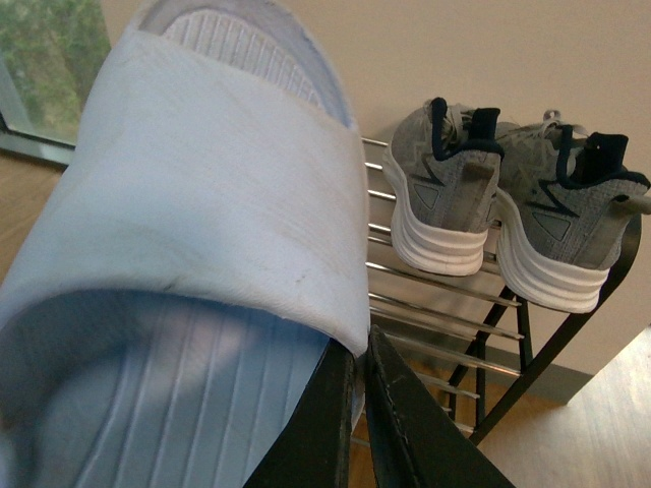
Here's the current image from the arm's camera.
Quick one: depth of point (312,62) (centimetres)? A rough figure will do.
15 cm
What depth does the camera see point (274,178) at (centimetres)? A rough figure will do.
9 cm
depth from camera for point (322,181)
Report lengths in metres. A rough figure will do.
0.11 m
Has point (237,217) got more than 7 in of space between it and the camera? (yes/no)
no
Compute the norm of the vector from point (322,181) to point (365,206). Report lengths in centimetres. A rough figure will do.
3 cm
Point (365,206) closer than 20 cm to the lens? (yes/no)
yes
